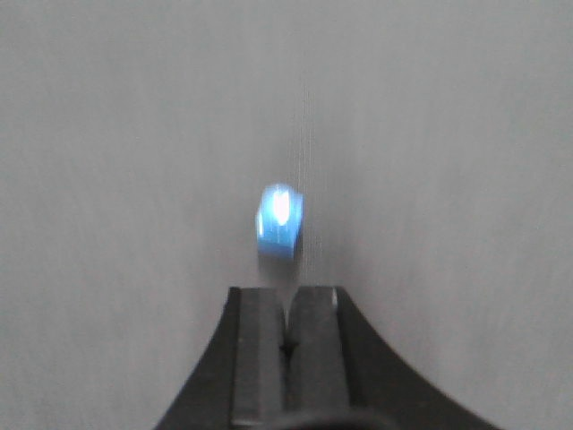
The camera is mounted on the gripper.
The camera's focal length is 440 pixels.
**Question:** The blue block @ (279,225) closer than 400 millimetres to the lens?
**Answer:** Yes

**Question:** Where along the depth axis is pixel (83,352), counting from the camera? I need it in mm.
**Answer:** 327 millimetres

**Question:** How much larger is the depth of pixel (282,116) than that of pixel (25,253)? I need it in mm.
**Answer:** 58 millimetres

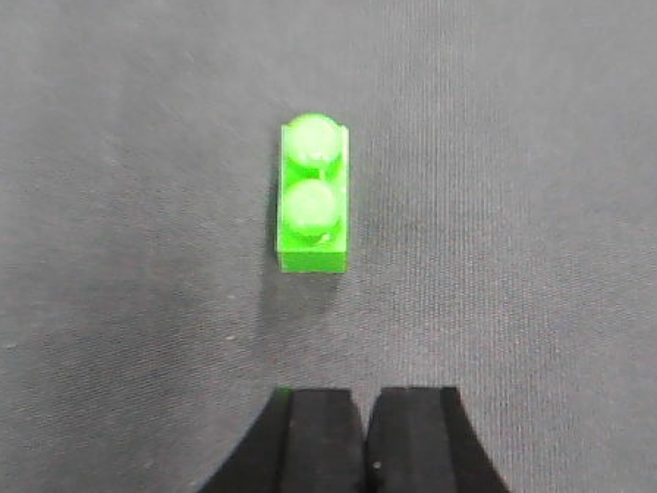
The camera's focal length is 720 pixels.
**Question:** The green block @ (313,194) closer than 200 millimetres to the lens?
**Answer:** No

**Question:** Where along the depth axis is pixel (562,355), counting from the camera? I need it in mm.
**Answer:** 332 millimetres

